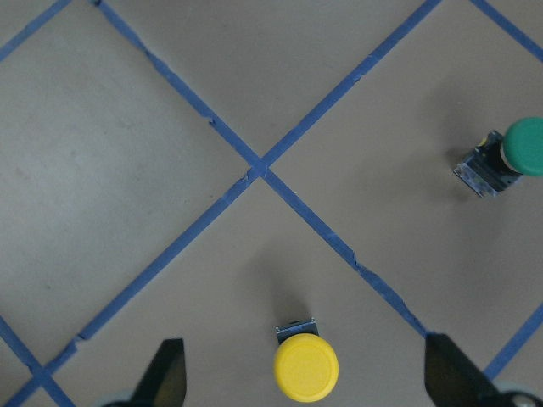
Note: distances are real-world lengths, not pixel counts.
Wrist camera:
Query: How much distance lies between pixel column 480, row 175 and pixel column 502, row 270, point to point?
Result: Close to 7.9 centimetres.
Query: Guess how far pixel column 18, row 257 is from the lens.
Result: Estimated at 32.6 centimetres.
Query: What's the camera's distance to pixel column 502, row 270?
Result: Its depth is about 30.8 centimetres.
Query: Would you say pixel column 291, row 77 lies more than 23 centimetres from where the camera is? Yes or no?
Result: yes
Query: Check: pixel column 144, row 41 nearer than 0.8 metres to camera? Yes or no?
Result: yes
